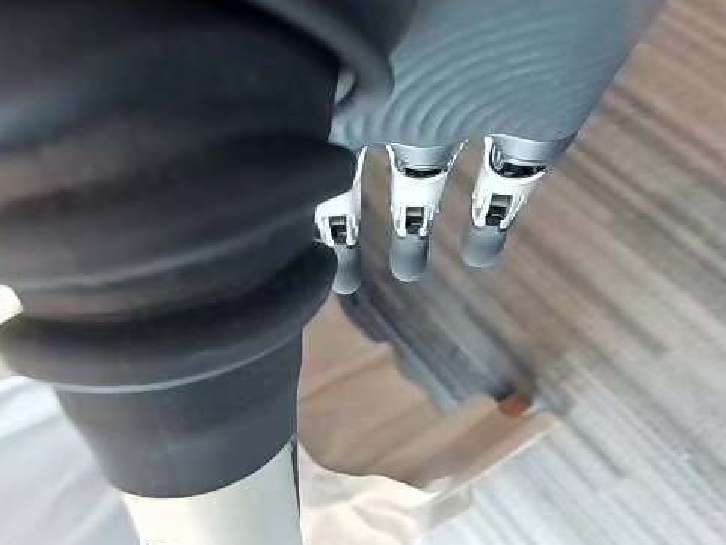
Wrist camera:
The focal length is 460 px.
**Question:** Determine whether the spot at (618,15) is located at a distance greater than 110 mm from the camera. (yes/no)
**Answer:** no

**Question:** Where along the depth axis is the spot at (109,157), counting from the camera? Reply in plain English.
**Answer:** Measured from the camera, the spot at (109,157) is 48 mm away.

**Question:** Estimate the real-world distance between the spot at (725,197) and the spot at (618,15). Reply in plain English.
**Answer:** The distance of the spot at (725,197) from the spot at (618,15) is about 528 mm.

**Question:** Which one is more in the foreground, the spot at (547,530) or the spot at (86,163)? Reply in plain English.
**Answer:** In this photo, of the spot at (547,530) and the spot at (86,163), the one closer to the camera is the spot at (86,163).

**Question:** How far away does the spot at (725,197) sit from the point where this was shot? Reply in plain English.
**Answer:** The spot at (725,197) appears at a camera distance of 484 mm.

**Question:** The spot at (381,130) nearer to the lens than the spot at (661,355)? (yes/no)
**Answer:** yes

